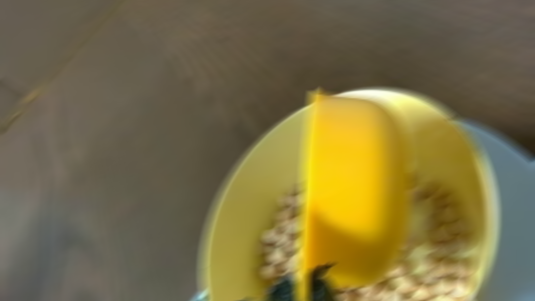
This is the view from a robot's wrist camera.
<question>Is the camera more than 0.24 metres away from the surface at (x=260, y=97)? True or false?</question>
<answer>true</answer>
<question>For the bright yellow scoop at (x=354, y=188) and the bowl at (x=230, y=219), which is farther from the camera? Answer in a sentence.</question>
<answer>Measured from the camera, the farther of the bright yellow scoop at (x=354, y=188) and the bowl at (x=230, y=219) is the bowl.</answer>
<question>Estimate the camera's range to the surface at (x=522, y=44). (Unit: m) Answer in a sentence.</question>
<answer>The estimated depth of the surface at (x=522, y=44) from the camera is 0.227 metres.</answer>
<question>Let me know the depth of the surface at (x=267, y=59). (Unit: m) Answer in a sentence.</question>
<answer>The picture puts the surface at (x=267, y=59) at a depth of 0.381 metres.</answer>
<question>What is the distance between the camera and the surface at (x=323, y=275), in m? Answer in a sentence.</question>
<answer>From the viewpoint of this photo, the surface at (x=323, y=275) is 0.100 metres away.</answer>
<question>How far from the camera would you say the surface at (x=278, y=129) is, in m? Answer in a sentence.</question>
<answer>The depth of the surface at (x=278, y=129) is 0.186 metres.</answer>
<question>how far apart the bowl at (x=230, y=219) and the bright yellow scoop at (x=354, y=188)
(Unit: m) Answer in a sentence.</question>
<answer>The bright yellow scoop at (x=354, y=188) lies at a distance from the bowl at (x=230, y=219) of about 0.095 metres.</answer>
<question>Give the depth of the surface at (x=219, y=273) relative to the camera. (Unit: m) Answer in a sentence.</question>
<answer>As far as I can tell, the surface at (x=219, y=273) is 0.168 metres from the camera.</answer>
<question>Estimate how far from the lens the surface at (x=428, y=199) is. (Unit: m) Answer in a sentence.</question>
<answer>From where the picture was taken, the surface at (x=428, y=199) is about 0.163 metres away.</answer>
